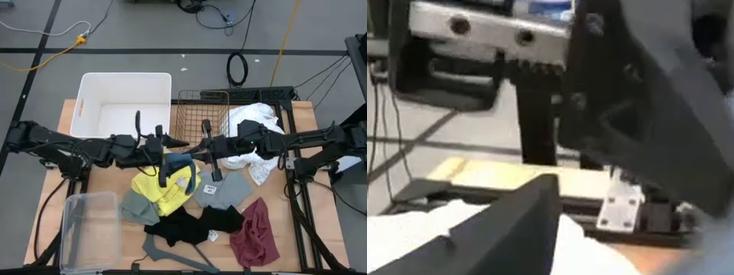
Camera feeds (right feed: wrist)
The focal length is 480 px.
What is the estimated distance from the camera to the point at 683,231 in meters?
0.608

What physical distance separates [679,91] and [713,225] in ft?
0.102

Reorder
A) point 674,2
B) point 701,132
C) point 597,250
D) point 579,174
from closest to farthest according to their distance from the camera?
point 701,132, point 674,2, point 597,250, point 579,174

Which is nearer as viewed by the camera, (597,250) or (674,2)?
(674,2)

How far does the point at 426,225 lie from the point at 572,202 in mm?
216

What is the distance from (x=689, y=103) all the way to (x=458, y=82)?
0.100 meters

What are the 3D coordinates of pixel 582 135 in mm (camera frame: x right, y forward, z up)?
(10, 148, 1)

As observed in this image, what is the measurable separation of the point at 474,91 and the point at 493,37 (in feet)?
0.078

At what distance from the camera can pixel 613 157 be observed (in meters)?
0.136

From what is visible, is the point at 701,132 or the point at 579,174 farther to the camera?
the point at 579,174

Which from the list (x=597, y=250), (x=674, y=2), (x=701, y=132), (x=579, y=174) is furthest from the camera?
(x=579, y=174)

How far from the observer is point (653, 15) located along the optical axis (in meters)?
0.127

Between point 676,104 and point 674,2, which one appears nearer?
point 676,104

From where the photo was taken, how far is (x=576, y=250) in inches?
22.42

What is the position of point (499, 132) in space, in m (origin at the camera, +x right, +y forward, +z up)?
(-0.300, 3.047, 0.036)

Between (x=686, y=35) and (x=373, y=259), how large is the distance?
46.8 cm

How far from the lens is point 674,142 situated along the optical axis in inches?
4.00

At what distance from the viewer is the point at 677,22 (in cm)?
12.6

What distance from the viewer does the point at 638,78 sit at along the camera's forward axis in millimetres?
134

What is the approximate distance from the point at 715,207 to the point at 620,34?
0.064 m

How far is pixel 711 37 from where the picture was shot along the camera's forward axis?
5.69 inches

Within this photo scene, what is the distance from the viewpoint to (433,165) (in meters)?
2.695

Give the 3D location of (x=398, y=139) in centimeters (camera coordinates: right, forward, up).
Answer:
(-86.3, 296.5, -0.6)
